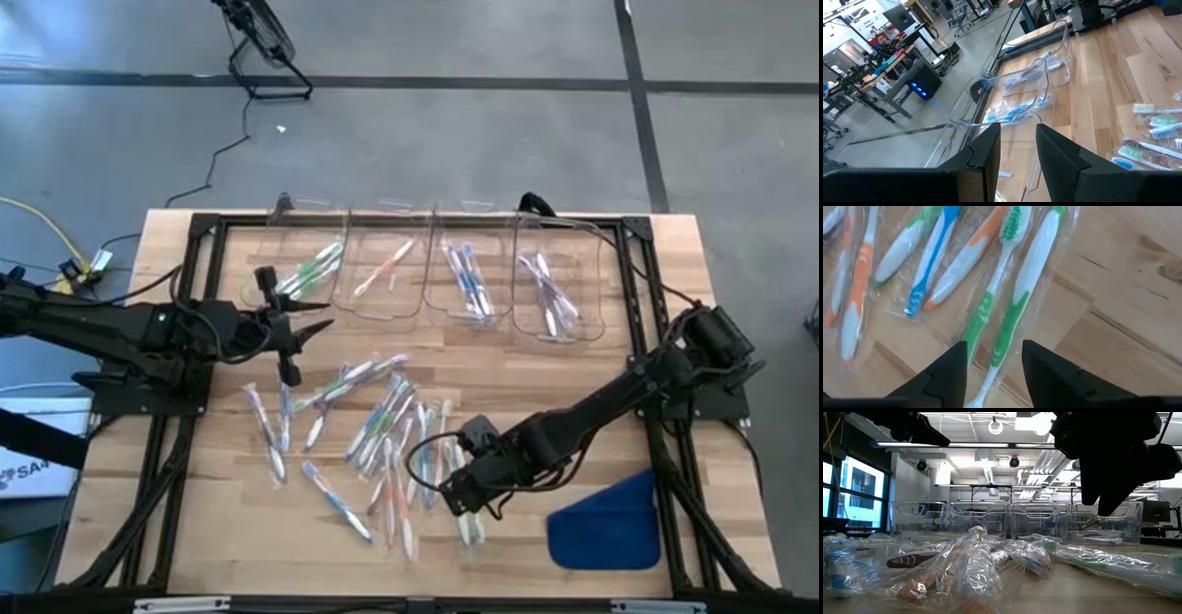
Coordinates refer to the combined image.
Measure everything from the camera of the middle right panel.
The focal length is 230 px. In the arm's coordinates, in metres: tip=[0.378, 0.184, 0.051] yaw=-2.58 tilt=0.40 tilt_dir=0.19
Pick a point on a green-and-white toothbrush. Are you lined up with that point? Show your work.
Green-and-white toothbrush: at (1018, 303)
Where the gripper would land: (1018, 322)
Error right in the picture ~ -0.001 m
Error up in the picture ~ 0.014 m
Picture right, in the arm's axes = (cos(yaw), sin(yaw)) = (cos(-2.58), sin(-2.58)) = (-0.846, -0.533)
Picture up, in the arm's axes = (-sin(yaw), cos(yaw)) = (0.533, -0.846)
Move = error right * picture right + error up * picture up = -0.001 * (-0.846, -0.533) + 0.014 * (0.533, -0.846) = (0.008, -0.011) m
New position = tip + move = (0.378, 0.184) + (0.008, -0.011) = (0.386, 0.173) m
Distance to move = sqrt(0.008**2 + (-0.011)**2) = 0.014 m
Lined up (within 0.02 m)? 0.014 < 0.02, so yes
